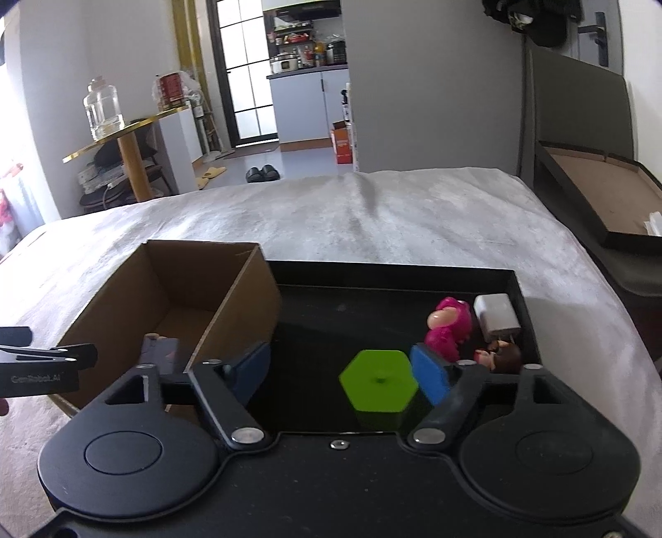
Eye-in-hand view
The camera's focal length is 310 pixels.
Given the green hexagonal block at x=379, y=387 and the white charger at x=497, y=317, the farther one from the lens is the white charger.
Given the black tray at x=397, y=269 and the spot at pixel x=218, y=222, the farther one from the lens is the spot at pixel x=218, y=222.
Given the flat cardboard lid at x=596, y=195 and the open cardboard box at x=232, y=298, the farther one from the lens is the flat cardboard lid.
